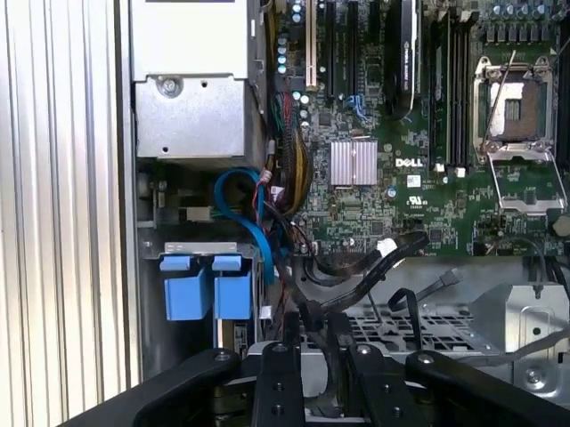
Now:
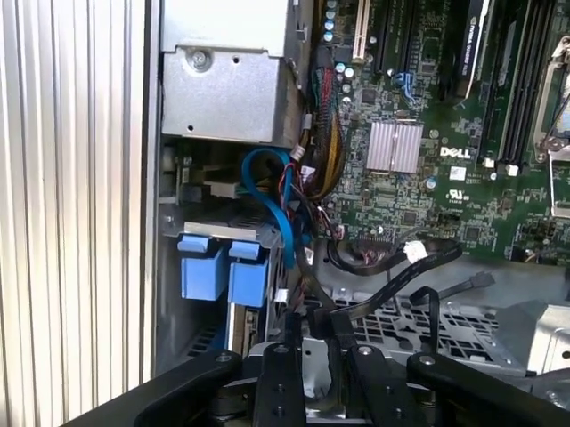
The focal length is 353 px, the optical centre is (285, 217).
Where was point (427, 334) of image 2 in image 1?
[410, 334]
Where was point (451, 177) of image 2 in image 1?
[409, 185]
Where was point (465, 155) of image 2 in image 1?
[418, 164]
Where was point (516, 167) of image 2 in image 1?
[463, 169]
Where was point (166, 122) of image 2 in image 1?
[140, 146]
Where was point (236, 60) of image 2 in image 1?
[204, 85]
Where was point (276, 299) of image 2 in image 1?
[261, 316]
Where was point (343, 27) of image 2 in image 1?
[294, 60]
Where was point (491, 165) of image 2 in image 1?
[441, 169]
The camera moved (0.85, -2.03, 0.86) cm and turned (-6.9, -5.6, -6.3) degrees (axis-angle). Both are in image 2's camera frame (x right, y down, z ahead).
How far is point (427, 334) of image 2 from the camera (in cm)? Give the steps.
Match in image 1: (410, 334)
Lens distortion: small
Corrected for the turn = (410, 334) rotated by (6.9, 5.6, 6.3) degrees = (434, 307)
Shift in y = 307 - 334 = -27 px
Pixels from centre = 307 - 217 = 90 px
Depth = (focal length · move down - pixels from centre · move ahead) / shift = (353 · (-2.03) - 90 · 0.86) / (-27) = (-716.59 - 77.4) / (-27) = -793.99 / (-27) = 29.4 cm
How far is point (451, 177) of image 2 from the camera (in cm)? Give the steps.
Match in image 1: (409, 185)
Lens distortion: small
Corrected for the turn = (409, 185) rotated by (6.9, 5.6, 6.3) degrees = (457, 156)
Shift in y = 156 - 177 = -21 px
Pixels from centre = 156 - 217 = -61 px
Depth = (focal length · move down - pixels from centre · move ahead) / shift = (353 · (-2.03) - (-61) · 0.86) / (-21) = (-716.59 - (-52.46)) / (-21) = -664.13 / (-21) = 31.6 cm
